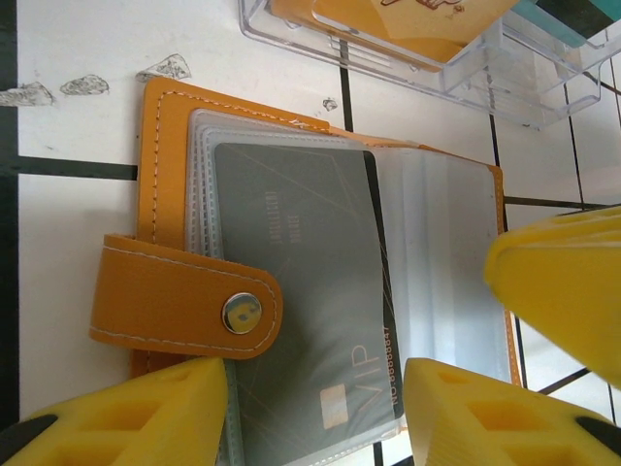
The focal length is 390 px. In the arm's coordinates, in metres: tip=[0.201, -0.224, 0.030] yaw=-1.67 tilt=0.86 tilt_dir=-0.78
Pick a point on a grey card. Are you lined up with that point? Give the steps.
Grey card: pixel (292, 273)
Where the gripper would land, going straight down: (292, 369)
Offset right in the picture ≈ 0.000 m
Offset up in the picture ≈ 0.026 m
Picture right, in the arm's axes = (cos(yaw), sin(yaw)) = (cos(-1.67), sin(-1.67)) = (-0.099, -0.995)
Picture up, in the arm's axes = (-sin(yaw), cos(yaw)) = (0.995, -0.099)
Move = offset right × picture right + offset up × picture up = 0.000 × (-0.099, -0.995) + 0.026 × (0.995, -0.099) = (0.026, -0.003) m
New position = tip + move = (0.201, -0.224) + (0.026, -0.003) = (0.227, -0.227) m
Length of the move = √(0.026² + (-0.003)²) = 0.026 m
Lined up (within 0.02 m)? 0.026 ≥ 0.02, so no
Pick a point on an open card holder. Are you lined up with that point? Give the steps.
Open card holder: pixel (156, 194)
Where the gripper would land, going straight down: (292, 369)
Offset right in the picture ≈ -0.036 m
Offset up in the picture ≈ 0.044 m
Picture right, in the arm's axes = (cos(yaw), sin(yaw)) = (cos(-1.67), sin(-1.67)) = (-0.099, -0.995)
Picture up, in the arm's axes = (-sin(yaw), cos(yaw)) = (0.995, -0.099)
Move = offset right × picture right + offset up × picture up = -0.036 × (-0.099, -0.995) + 0.044 × (0.995, -0.099) = (0.047, 0.031) m
New position = tip + move = (0.201, -0.224) + (0.047, 0.031) = (0.248, -0.193) m
Length of the move = √(0.047² + 0.031²) = 0.056 m
Lined up (within 0.02 m)? 0.056 ≥ 0.02, so no
